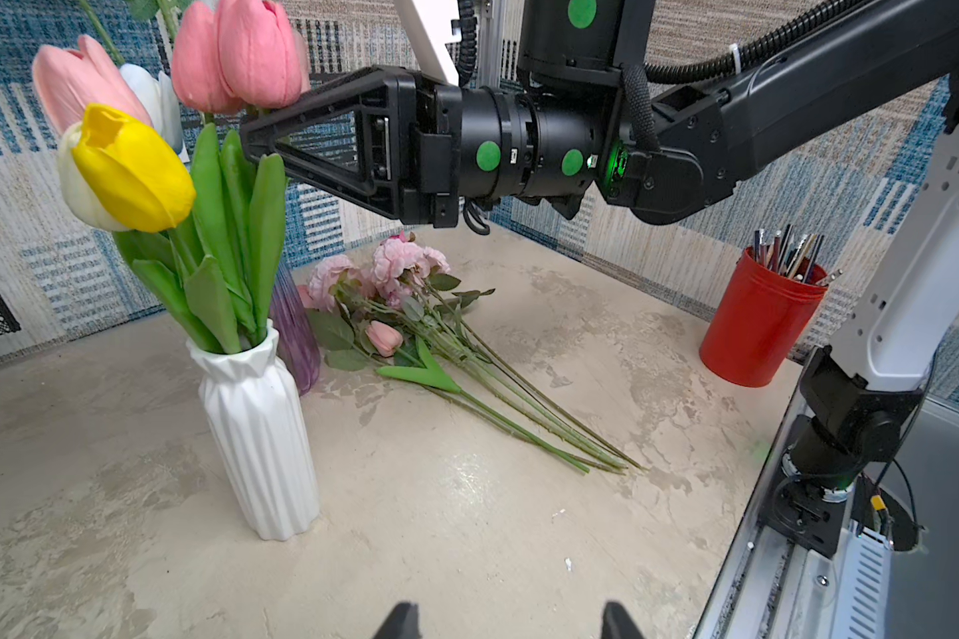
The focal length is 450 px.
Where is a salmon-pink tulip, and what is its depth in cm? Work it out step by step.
Pixel: (76, 76)
Opposite edges: (39, 100), (123, 79)
Apparent size = sqrt((123 - 39)^2 + (100 - 79)^2) = 87 px
Physical size: about 3.6 cm
Depth = focal length * physical size / apparent size = 450 * 3.6 / 87 = 18.6 cm
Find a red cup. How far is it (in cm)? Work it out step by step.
Pixel: (766, 308)
Opposite edges: (733, 382), (782, 277)
Apparent size = sqrt((782 - 733)^2 + (382 - 277)^2) = 116 px
Physical size: about 15.0 cm
Depth = focal length * physical size / apparent size = 450 * 15.0 / 116 = 58.2 cm
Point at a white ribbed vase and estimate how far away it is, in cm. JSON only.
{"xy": [248, 391], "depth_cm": 29.3}
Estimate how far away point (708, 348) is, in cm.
65.3
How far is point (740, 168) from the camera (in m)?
0.28
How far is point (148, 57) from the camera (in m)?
0.51
